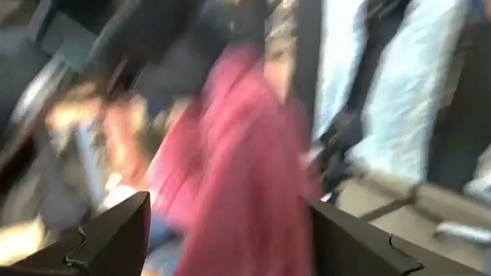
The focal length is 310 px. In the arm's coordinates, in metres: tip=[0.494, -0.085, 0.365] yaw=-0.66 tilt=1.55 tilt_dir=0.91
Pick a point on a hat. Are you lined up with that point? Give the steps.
Hat: at (243, 183)
Going straight down, the gripper lands at: (230, 209)
Error right in the picture ≈ 0.004 m
Error up in the picture ≈ -0.010 m, after correcting for the viewing angle (in raw pixels, the point is above the landing spot)
Picture right, in the arm's axes = (cos(yaw), sin(yaw)) = (cos(-0.66), sin(-0.66)) = (0.790, -0.613)
Picture up, in the arm's axes = (-sin(yaw), cos(yaw)) = (0.613, 0.790)
Move = error right × picture right + error up × picture up = 0.004 × (0.790, -0.613) + (-0.010) × (0.613, 0.790) = (-0.003, -0.010) m
Target = tip + move = (0.494, -0.085) + (-0.003, -0.010) = (0.491, -0.095) m
Length of the move = √((-0.003)² + (-0.010)²) = 0.010 m
Lined up (within 0.02 m)? 0.010 < 0.02, so yes
